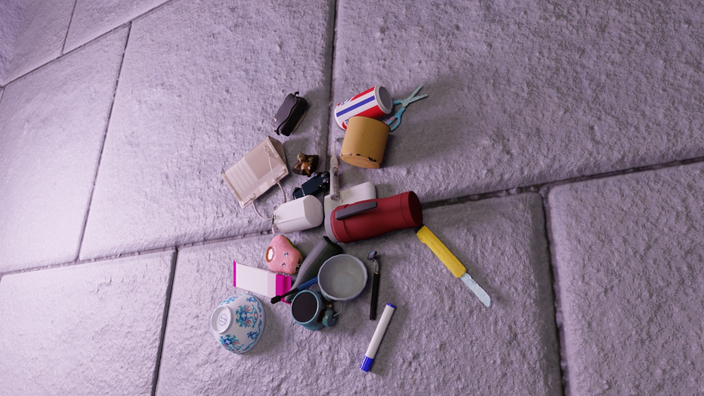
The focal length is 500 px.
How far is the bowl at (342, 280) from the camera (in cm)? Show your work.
Opposite edges: (317, 277), (367, 277)
True size ≈ 10.9 cm
Size in the image = 367 - 317 = 50 px
Depth = focal length * true size / size in the image = 500 * 10.9 / 50 = 109.0 cm
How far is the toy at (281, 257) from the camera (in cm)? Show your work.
Opposite edges: (283, 235), (283, 273)
True size ≈ 9.1 cm
Size in the image = 273 - 235 = 38 px
Depth = focal length * true size / size in the image = 500 * 9.1 / 38 = 119.7 cm
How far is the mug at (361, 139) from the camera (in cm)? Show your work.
Opposite edges: (371, 118), (358, 166)
True size ≈ 11.6 cm
Size in the image = sqrt((371 - 358)^2 + (166 - 118)^2) = 50 px
Depth = focal length * true size / size in the image = 500 * 11.6 / 50 = 116.0 cm
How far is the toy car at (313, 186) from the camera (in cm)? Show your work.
Opposite edges: (292, 196), (329, 177)
True size ≈ 10.2 cm
Size in the image = sqrt((329 - 292)^2 + (196 - 177)^2) = 42 px
Depth = focal length * true size / size in the image = 500 * 10.2 / 42 = 121.4 cm
